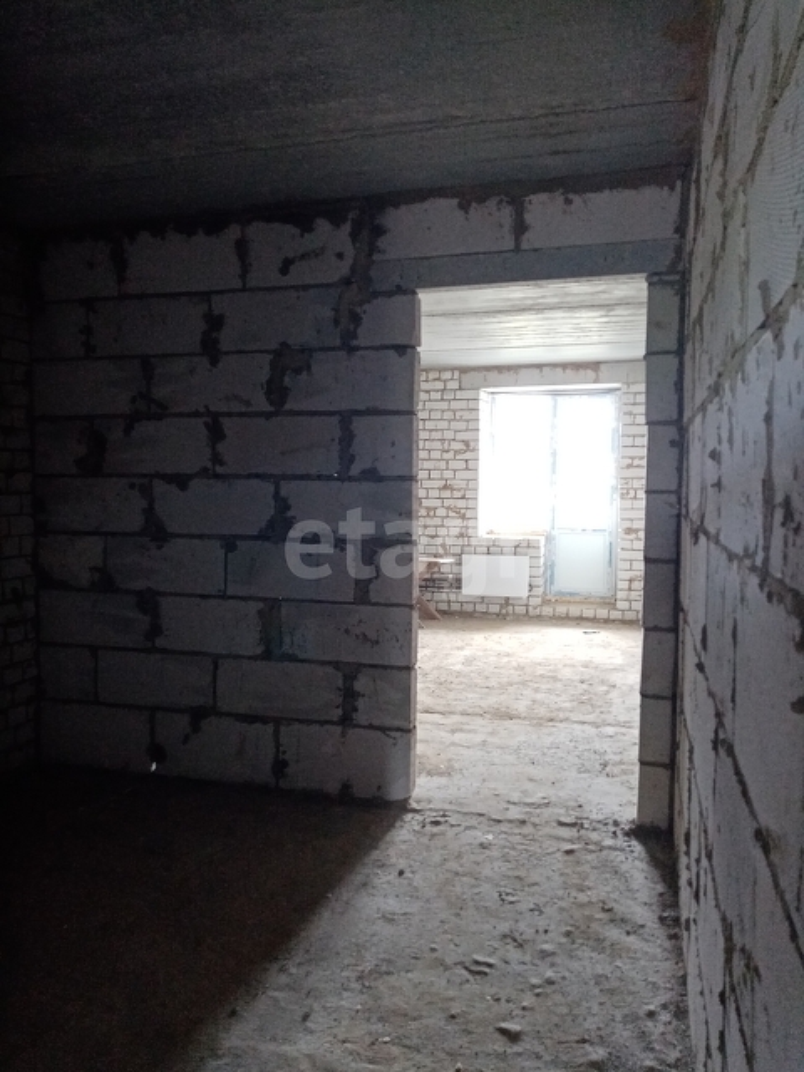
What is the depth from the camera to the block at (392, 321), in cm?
336.1
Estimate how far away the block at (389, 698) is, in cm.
345.1
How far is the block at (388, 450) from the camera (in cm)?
339.4
